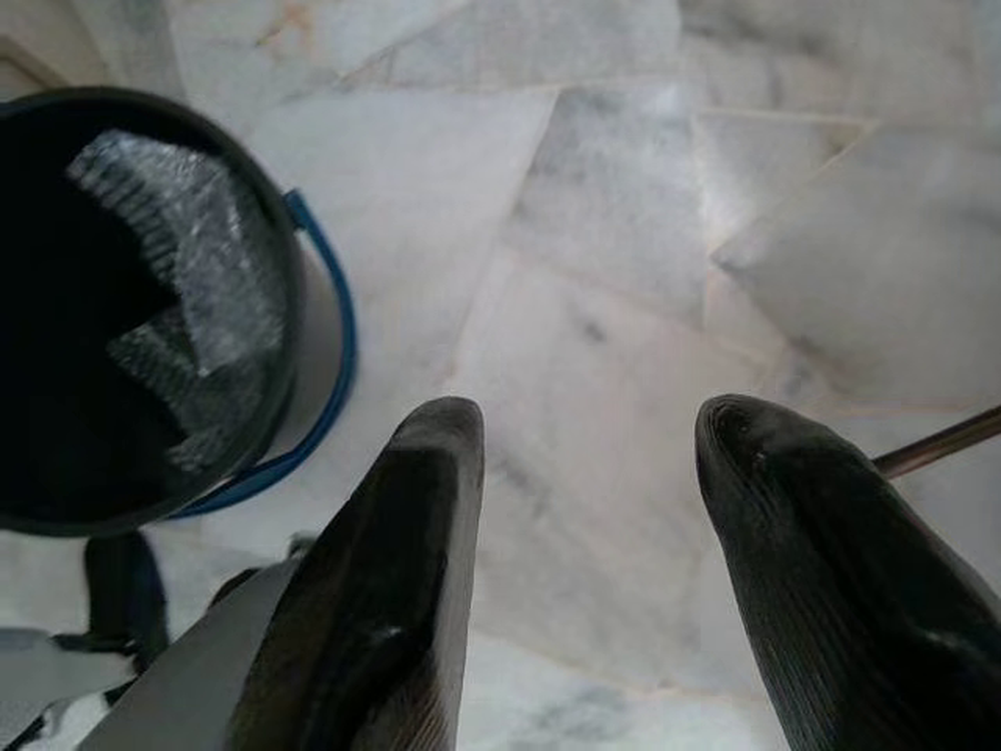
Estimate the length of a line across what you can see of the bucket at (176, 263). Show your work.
True span: about 26.5 cm
Opposite edges: (176, 105), (176, 515)
Span in pixels = 515 - 105 = 410 px
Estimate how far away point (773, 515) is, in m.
0.071
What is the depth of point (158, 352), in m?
0.605
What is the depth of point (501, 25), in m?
0.698
